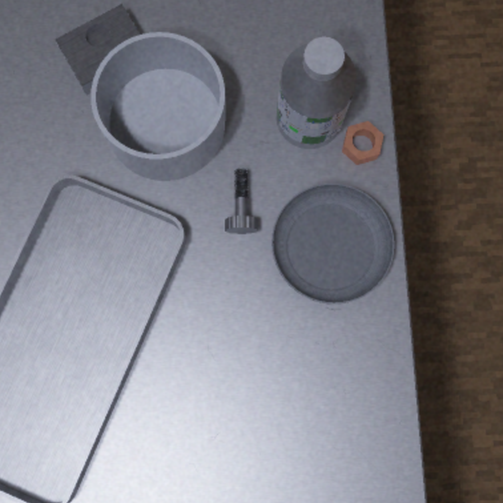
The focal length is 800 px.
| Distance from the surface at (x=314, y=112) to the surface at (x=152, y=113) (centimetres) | 17 |
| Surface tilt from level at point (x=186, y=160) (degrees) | 90 |
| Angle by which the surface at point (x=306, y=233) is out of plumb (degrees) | 90 |
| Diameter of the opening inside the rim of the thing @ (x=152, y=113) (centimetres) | 10 |
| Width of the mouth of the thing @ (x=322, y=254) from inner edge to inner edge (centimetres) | 10 |
